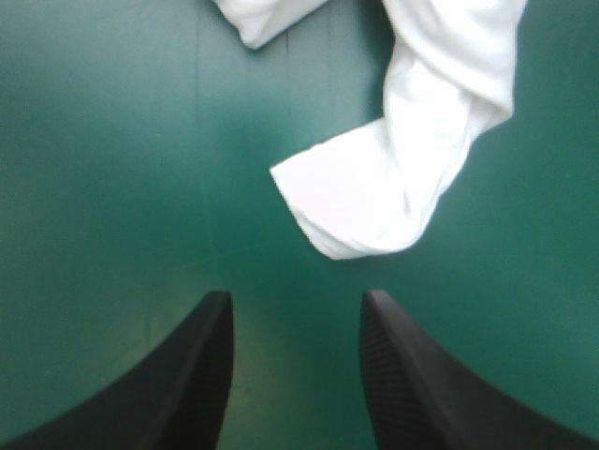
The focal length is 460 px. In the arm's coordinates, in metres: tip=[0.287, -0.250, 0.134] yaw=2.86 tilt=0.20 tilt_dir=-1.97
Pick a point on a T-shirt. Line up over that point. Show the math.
T-shirt: at (448, 84)
Going straight down, the gripper lands at: (295, 262)
Offset right in the image: about 0.052 m
Offset up in the image: about 0.063 m
Image right, in the arm's axes = (cos(yaw), sin(yaw)) = (cos(2.86), sin(2.86)) = (-0.961, 0.278)
Image up, in the arm's axes = (-sin(yaw), cos(yaw)) = (-0.278, -0.961)
Move = offset right * image right + offset up * image up = 0.052 * (-0.961, 0.278) + 0.063 * (-0.278, -0.961) = (-0.067, -0.046) m
New position = tip + move = (0.287, -0.250) + (-0.067, -0.046) = (0.220, -0.296) m
Distance to move = sqrt((-0.067)^2 + (-0.046)^2) = 0.081 m
Already lined up (within 0.02 m)? 0.081 >= 0.02, so no
